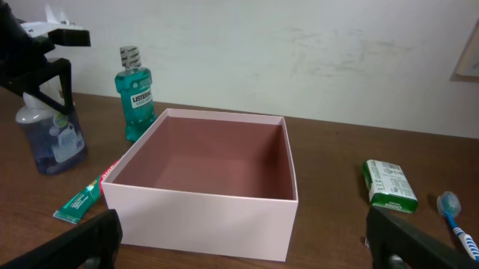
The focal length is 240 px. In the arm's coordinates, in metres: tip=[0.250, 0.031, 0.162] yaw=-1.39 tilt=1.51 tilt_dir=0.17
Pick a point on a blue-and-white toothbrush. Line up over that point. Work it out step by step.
Blue-and-white toothbrush: pixel (447, 201)
Spot straight below the gripper: below the picture
Error right in the picture ~ 0.300 m
Error up in the picture ~ 0.186 m
Picture right, in the arm's axes = (cos(yaw), sin(yaw)) = (cos(-1.39), sin(-1.39)) = (0.180, -0.984)
Picture up, in the arm's axes = (-sin(yaw), cos(yaw)) = (0.984, 0.180)
Move = error right * picture right + error up * picture up = 0.300 * (0.180, -0.984) + 0.186 * (0.984, 0.180) = (0.237, -0.262) m
Goal = tip + move = (0.250, 0.031) + (0.237, -0.262) = (0.487, -0.231) m
Length of the move = sqrt(0.237**2 + (-0.262)**2) = 0.353 m
Lined up to begin with (within 0.02 m)? 0.353 >= 0.02, so no
